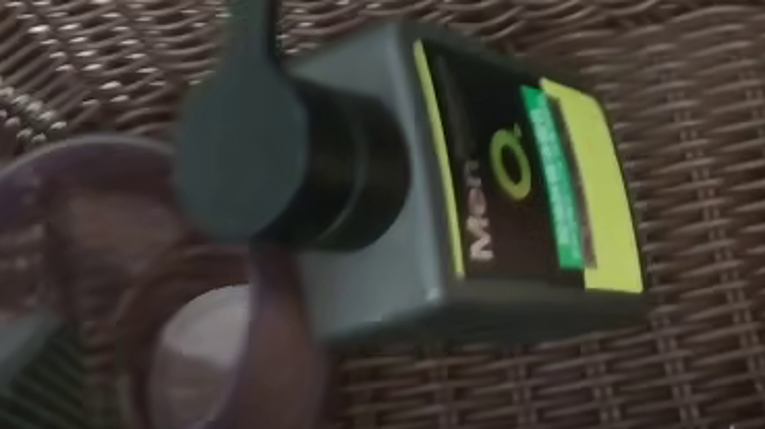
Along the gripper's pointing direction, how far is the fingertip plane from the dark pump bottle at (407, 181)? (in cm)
around 11.1 centimetres
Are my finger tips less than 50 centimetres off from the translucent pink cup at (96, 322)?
yes
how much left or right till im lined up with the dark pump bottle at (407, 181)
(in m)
0.013 metres left
